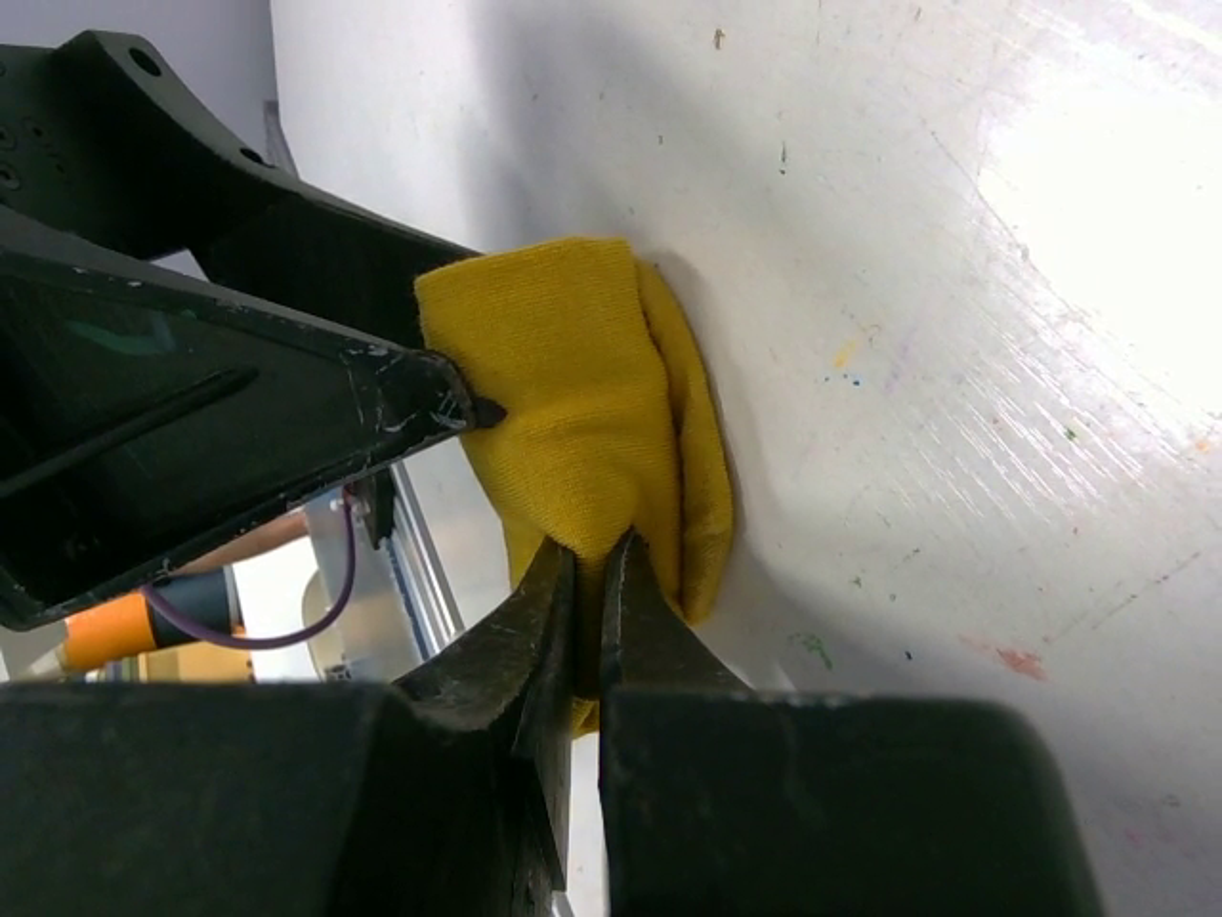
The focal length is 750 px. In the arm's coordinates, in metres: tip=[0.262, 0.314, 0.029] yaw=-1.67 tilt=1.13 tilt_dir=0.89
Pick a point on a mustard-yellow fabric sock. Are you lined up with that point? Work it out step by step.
Mustard-yellow fabric sock: at (566, 329)
Going straight down, the gripper lands at: (599, 547)
Offset right in the image ≈ -0.002 m
Offset up in the image ≈ 0.044 m
Image right, in the arm's axes = (cos(yaw), sin(yaw)) = (cos(-1.67), sin(-1.67)) = (-0.099, -0.995)
Image up, in the arm's axes = (-sin(yaw), cos(yaw)) = (0.995, -0.099)
Move = offset right × image right + offset up × image up = -0.002 × (-0.099, -0.995) + 0.044 × (0.995, -0.099) = (0.044, -0.002) m
Goal = tip + move = (0.262, 0.314) + (0.044, -0.002) = (0.306, 0.312) m
Length of the move = √(0.044² + (-0.002)²) = 0.044 m
Lined up (within 0.02 m)? 0.044 ≥ 0.02, so no
